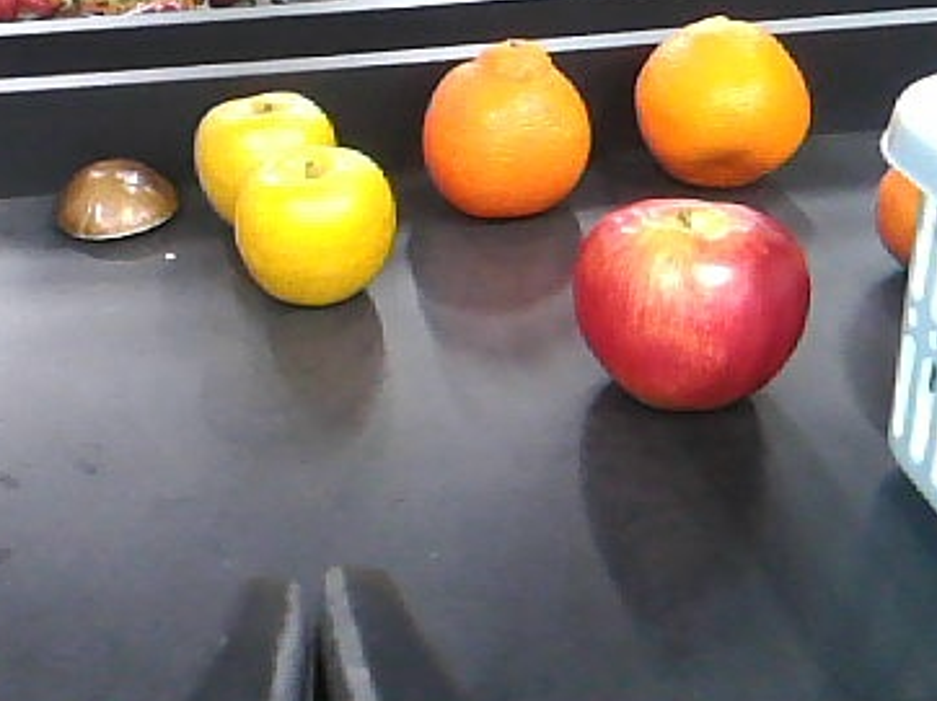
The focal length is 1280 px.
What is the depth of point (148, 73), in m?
0.771
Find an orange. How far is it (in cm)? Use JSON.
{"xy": [723, 107], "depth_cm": 70.1}
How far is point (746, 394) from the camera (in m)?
0.546
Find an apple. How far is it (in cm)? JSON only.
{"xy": [689, 288], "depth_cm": 52.0}
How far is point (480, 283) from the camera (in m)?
0.673
